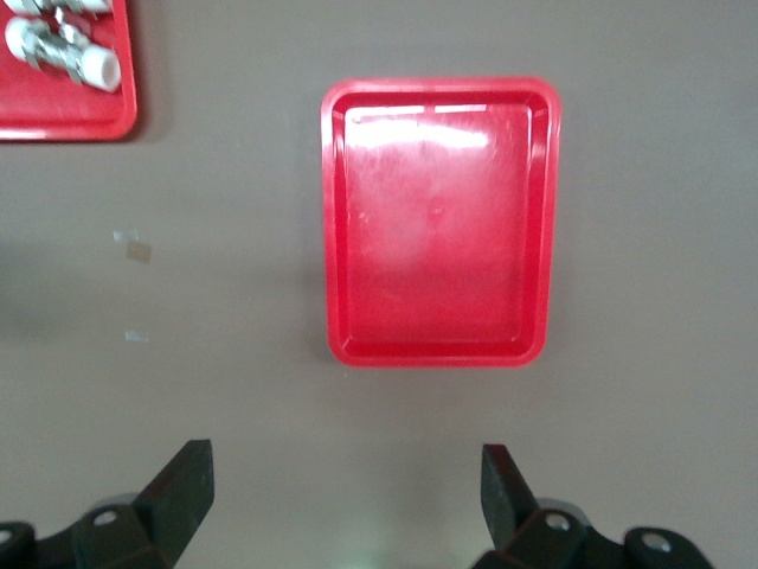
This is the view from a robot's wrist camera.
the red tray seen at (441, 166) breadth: 0.261m
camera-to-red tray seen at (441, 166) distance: 0.540m
